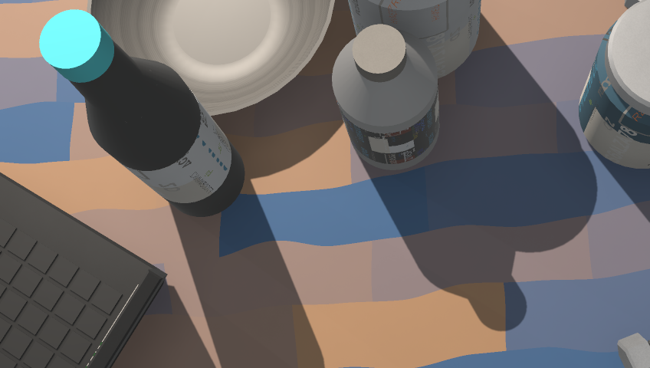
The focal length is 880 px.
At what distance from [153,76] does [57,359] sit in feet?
0.767

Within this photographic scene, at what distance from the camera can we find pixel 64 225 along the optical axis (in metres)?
0.620

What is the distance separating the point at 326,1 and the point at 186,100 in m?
0.168

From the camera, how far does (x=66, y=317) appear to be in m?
0.601

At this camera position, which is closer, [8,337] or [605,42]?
[605,42]

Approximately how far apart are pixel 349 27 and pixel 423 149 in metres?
0.116

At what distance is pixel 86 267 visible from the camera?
0.609m

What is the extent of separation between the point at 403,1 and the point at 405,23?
0.069 ft

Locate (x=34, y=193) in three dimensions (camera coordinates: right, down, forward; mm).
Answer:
(-209, 7, 632)

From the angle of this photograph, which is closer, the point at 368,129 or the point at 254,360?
the point at 368,129

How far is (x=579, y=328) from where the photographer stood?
0.565m

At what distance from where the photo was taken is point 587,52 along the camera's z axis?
2.013 feet

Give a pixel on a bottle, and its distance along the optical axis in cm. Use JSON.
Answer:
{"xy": [388, 96], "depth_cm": 50.9}

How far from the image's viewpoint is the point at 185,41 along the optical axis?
0.655m

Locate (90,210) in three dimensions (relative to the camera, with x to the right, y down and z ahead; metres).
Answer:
(-0.169, 0.019, 0.633)

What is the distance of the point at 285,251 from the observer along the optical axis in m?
0.605

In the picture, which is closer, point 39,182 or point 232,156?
point 232,156

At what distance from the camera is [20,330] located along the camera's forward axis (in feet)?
1.981
